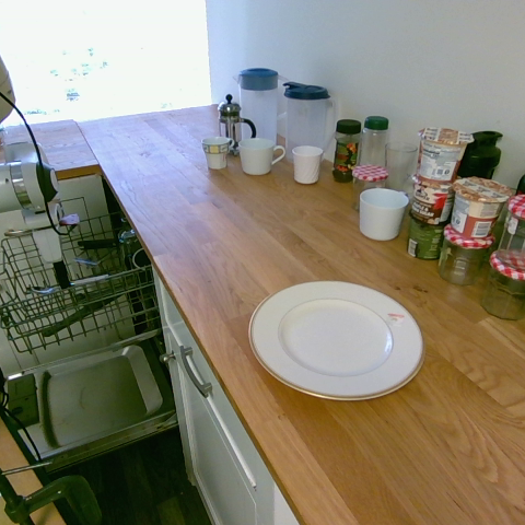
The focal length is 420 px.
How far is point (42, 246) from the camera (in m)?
0.92
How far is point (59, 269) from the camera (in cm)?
102.4
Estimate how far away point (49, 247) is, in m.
0.93
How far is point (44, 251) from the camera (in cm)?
92.3
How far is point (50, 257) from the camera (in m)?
0.93
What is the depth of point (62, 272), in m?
1.03
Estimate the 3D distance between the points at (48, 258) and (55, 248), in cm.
2.6
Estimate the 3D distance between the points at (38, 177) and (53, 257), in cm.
18.2
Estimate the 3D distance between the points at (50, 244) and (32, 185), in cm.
14.2
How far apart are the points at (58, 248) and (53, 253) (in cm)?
1.5
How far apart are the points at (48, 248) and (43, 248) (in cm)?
1.1
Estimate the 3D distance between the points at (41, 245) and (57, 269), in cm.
11.8
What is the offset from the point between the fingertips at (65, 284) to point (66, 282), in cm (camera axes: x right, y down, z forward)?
0.8, -0.6, -1.1
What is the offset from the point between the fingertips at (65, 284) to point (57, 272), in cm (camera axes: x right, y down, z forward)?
-0.3, -3.1, -3.2
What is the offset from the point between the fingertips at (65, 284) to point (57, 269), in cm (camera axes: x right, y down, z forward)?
-0.1, -3.9, -3.6
